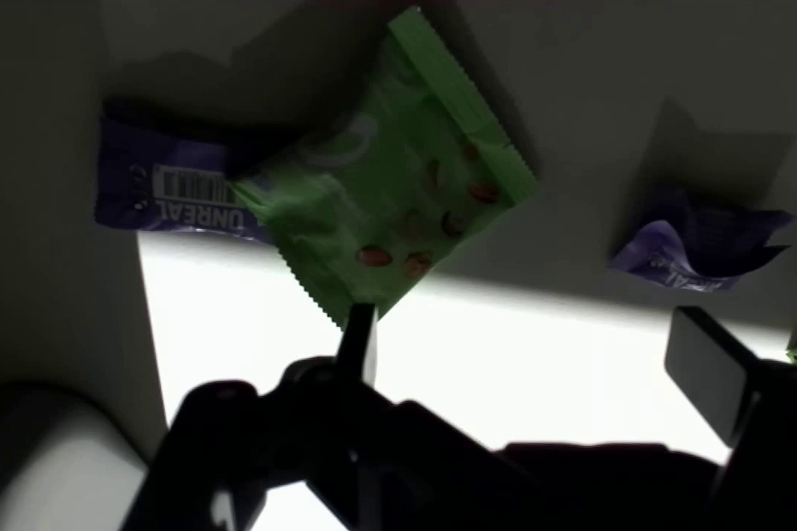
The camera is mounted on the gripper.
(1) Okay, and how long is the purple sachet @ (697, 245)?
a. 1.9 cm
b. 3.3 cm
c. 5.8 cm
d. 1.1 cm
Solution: c
